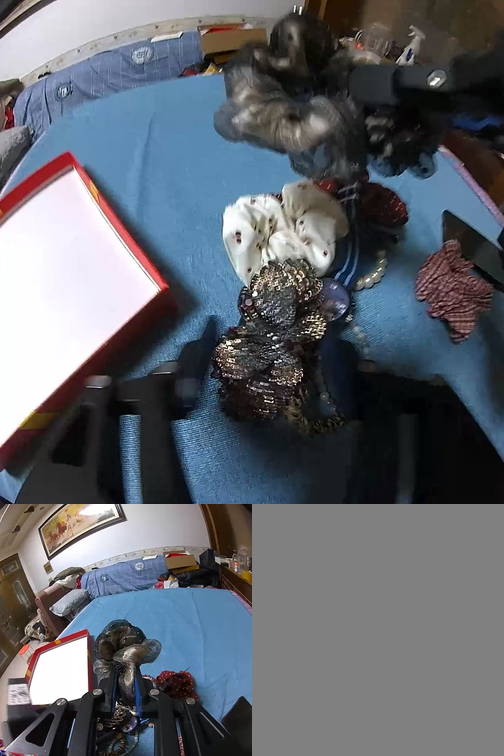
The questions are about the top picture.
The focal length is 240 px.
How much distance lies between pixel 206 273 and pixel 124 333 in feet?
0.24

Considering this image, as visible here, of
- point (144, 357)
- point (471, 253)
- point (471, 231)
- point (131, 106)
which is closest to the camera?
point (144, 357)

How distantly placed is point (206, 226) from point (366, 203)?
129 mm

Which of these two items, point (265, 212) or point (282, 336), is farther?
point (265, 212)

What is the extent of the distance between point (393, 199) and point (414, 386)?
6.56 inches

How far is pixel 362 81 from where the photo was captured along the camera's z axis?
6.5cm

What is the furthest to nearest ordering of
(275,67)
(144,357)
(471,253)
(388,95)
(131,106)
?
(131,106) > (471,253) > (144,357) > (275,67) > (388,95)

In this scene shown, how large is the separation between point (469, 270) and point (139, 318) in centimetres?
26.2

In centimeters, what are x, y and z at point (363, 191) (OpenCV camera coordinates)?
(8.7, -4.8, 16.8)

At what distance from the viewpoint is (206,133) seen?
0.29 metres

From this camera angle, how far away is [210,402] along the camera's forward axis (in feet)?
0.39

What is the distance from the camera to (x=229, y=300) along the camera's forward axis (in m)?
0.16

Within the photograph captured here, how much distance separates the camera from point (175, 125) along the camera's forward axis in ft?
0.99

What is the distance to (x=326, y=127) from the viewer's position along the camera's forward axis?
0.08 metres

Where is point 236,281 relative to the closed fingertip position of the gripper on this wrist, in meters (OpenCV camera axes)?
(-0.020, -0.018, 0.038)

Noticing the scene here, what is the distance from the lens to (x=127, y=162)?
0.807 ft

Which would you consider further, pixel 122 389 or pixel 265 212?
pixel 265 212

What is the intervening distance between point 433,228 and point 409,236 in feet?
0.17

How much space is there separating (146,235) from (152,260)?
0.03 metres

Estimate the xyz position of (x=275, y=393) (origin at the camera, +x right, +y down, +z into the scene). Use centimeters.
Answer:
(1.0, 6.4, 9.4)

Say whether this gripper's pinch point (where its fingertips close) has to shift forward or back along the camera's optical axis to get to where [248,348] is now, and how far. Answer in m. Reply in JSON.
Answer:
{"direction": "back", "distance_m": 0.026}

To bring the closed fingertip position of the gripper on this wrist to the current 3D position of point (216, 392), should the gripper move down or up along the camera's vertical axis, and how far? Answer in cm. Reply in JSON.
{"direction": "down", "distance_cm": 4.4}

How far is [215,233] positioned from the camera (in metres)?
0.19

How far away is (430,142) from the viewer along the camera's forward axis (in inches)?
2.57

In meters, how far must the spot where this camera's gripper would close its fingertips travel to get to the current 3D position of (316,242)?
0.06

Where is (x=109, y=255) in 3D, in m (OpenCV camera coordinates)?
(-0.117, 0.002, 0.169)

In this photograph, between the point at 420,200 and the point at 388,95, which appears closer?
the point at 388,95
